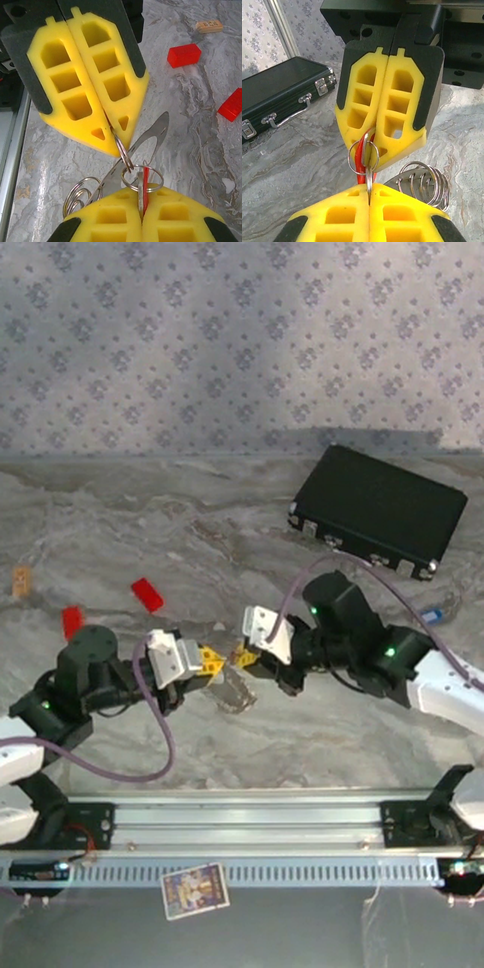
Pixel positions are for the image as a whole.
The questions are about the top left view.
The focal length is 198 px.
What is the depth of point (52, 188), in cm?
25.9
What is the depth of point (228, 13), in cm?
54.6
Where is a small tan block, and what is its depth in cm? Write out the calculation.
Position in the image: (209, 26)
Edges: (195, 28), (222, 25)
Size in the image = √((222 - 195)² + (28 - 25)²) = 27 px
Actual size ≈ 6.7 cm
Distance from the camera = focal length × actual size / size in the image = 198 × 6.7 / 27 = 49.1 cm
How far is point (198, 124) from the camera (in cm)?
33.5
